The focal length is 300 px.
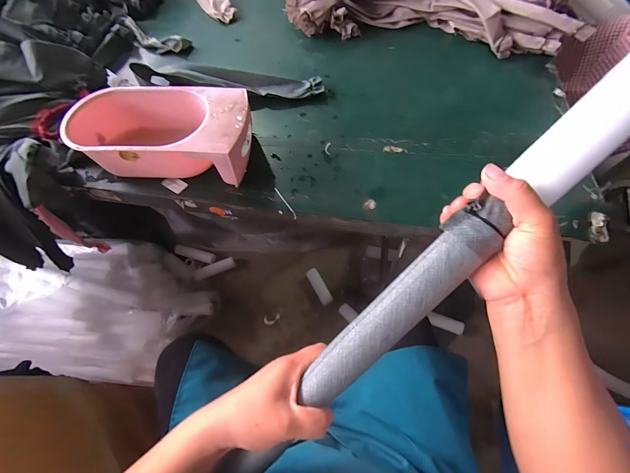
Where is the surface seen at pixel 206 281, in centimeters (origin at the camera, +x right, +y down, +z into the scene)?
(-42.0, 17.4, 115.3)

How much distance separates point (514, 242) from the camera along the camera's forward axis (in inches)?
9.17

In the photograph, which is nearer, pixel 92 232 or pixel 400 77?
pixel 400 77

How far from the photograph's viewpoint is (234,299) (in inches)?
45.01

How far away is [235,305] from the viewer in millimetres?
1136

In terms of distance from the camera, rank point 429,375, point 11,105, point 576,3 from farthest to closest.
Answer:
1. point 576,3
2. point 11,105
3. point 429,375

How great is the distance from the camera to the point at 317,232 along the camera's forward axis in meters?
1.200

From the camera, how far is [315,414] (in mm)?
258

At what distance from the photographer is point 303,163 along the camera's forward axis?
540 millimetres

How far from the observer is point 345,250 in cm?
120.9

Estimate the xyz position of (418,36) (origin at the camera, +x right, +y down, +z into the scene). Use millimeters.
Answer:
(241, -465, 695)

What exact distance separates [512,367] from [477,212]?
13.5 cm

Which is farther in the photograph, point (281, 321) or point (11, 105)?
point (281, 321)

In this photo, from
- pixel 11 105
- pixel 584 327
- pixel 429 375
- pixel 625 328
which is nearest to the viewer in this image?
pixel 429 375

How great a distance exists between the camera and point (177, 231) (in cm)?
121.9

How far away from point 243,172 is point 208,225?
762mm

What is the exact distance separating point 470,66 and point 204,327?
1.137m

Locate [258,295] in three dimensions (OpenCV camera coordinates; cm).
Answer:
(-21.8, 23.0, 115.8)

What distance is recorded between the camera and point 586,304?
1166 mm

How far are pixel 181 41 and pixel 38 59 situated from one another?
274 mm

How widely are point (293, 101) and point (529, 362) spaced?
0.576m

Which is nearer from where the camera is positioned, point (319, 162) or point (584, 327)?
point (319, 162)

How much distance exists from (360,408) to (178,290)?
832 millimetres
